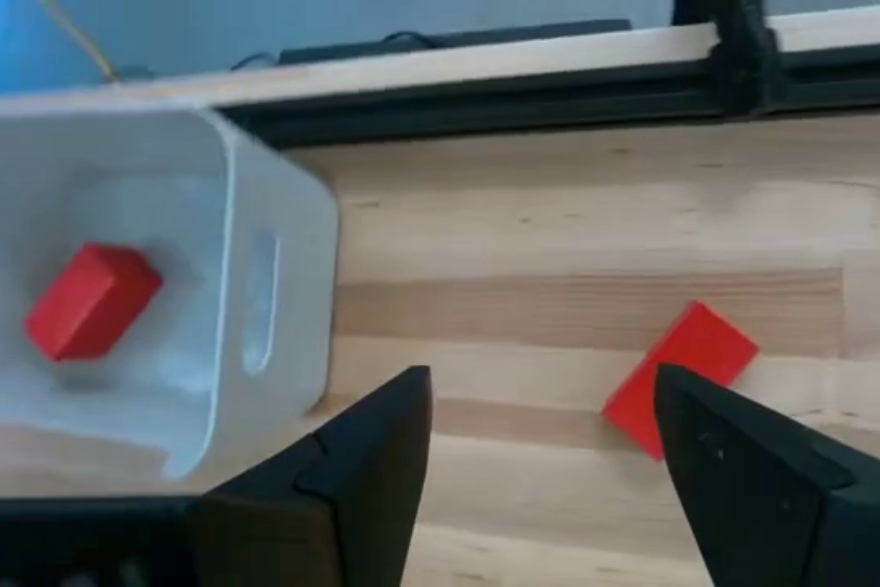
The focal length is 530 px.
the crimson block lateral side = Left.
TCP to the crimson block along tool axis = 155 mm.
